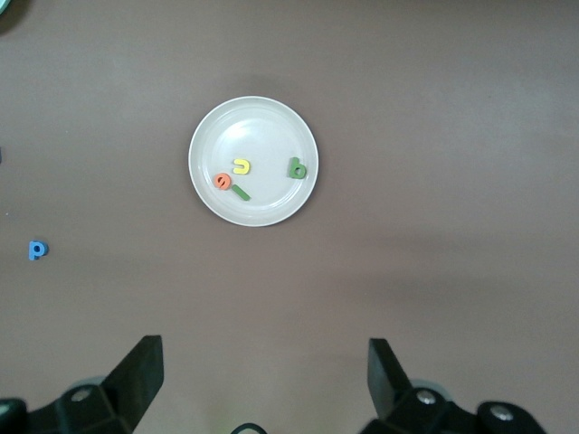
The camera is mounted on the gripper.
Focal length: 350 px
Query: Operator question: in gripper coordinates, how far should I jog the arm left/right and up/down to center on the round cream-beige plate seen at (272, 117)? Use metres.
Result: 0.015 left / 0.171 up
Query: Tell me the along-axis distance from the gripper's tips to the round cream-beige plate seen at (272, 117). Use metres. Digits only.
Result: 0.398
